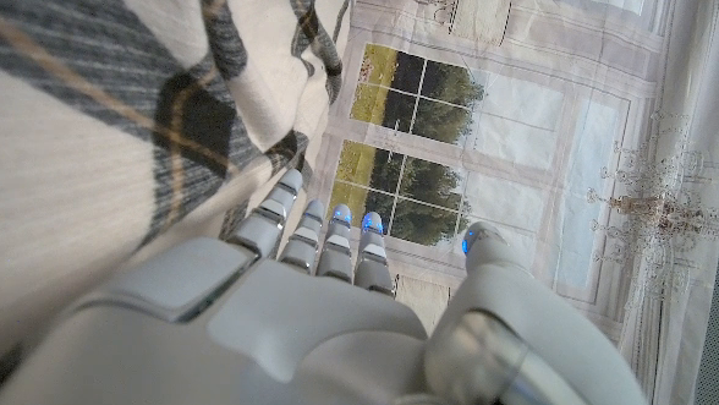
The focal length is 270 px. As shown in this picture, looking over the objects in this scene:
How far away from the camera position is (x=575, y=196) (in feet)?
1.784

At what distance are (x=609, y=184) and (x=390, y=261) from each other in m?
0.471

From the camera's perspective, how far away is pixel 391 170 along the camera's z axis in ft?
1.776

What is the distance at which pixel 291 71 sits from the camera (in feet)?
0.790

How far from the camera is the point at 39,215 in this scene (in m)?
0.066

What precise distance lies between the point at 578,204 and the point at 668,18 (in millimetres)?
415

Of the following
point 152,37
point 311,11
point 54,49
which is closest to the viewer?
point 54,49

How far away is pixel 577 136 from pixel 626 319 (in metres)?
0.348

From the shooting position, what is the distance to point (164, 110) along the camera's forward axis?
0.376 feet

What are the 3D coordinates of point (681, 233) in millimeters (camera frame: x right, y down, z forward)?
(657, 58, 545)

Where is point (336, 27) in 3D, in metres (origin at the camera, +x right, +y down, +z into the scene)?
(-0.034, -0.245, 0.423)

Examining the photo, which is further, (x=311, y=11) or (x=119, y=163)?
(x=311, y=11)

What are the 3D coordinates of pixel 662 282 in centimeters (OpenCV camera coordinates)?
(61.3, 14.9, 53.9)

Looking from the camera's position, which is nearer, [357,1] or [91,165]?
[91,165]

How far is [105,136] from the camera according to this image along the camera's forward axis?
8.9 centimetres

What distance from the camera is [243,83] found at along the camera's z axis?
15.4 cm

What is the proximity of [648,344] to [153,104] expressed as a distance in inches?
32.50

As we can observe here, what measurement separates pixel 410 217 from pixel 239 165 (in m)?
0.418

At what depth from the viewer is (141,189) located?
93 millimetres

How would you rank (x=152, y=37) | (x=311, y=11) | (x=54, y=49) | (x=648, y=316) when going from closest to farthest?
(x=54, y=49) < (x=152, y=37) < (x=311, y=11) < (x=648, y=316)

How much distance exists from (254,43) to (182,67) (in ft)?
0.302

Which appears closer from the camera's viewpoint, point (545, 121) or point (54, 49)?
point (54, 49)

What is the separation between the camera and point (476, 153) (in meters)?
0.544
